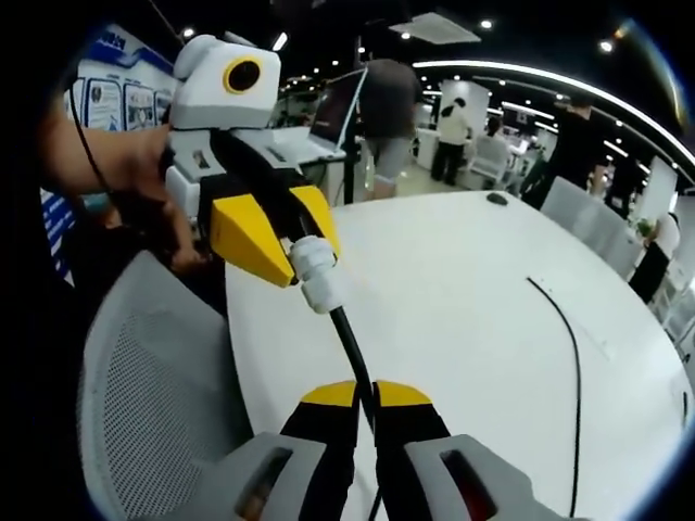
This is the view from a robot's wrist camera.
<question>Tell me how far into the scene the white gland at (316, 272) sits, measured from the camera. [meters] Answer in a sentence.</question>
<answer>From the viewpoint of this photo, the white gland at (316, 272) is 0.091 m away.</answer>
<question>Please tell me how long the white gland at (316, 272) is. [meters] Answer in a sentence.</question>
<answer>A ruler laid along the white gland at (316, 272) would read about 0.032 m.</answer>
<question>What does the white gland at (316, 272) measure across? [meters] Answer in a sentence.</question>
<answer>A grasp on the white gland at (316, 272) requires a jaw opening of about 0.015 m.</answer>
